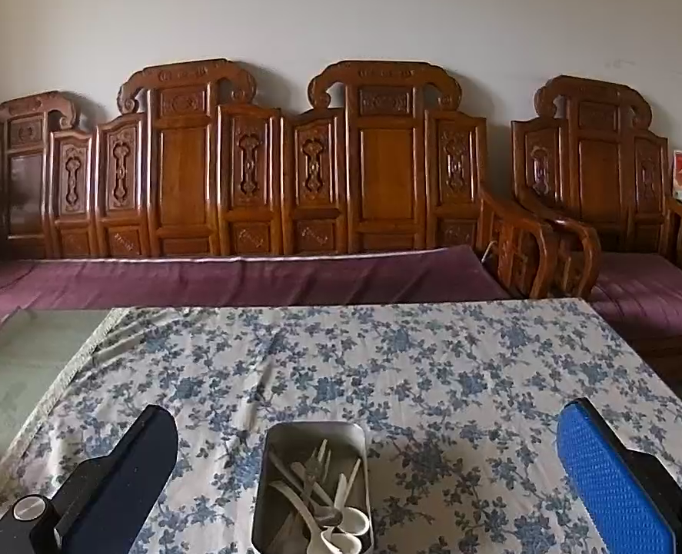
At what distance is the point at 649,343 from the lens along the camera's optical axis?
1068 millimetres

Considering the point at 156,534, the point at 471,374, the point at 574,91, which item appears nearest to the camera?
the point at 156,534

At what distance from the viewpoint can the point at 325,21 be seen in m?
1.455

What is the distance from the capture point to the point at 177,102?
59.30 inches

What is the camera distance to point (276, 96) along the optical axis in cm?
155.2

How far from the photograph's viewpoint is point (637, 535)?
0.226 ft

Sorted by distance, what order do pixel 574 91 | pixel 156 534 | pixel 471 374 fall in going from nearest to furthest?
pixel 156 534, pixel 471 374, pixel 574 91

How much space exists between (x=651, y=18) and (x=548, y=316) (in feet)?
4.760

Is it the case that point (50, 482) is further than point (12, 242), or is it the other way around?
point (12, 242)

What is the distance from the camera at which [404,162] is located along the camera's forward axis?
155.1cm

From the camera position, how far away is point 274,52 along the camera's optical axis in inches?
58.84

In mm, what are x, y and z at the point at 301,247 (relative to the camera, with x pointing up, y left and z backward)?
(99, 133, -1600)

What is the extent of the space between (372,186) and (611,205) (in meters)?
0.910

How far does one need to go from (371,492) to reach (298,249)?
3.744 ft

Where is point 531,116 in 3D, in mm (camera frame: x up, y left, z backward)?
(589, -691, -1559)

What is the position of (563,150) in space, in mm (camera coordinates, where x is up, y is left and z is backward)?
(461, -802, -1533)

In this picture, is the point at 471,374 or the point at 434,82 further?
the point at 434,82

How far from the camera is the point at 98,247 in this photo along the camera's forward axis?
159.0 cm

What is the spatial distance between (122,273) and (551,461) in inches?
53.47

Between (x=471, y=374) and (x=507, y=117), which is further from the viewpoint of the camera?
(x=507, y=117)

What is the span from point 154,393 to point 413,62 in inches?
51.57

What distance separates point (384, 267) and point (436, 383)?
74.2cm

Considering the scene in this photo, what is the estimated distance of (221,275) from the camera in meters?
1.415
